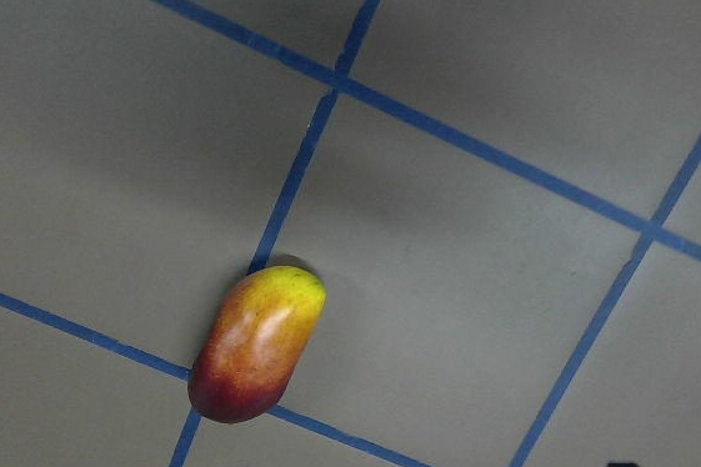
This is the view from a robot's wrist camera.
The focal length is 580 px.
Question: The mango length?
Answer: about 11.1 cm

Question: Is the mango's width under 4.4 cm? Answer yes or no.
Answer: no

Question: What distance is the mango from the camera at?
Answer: about 35.7 cm

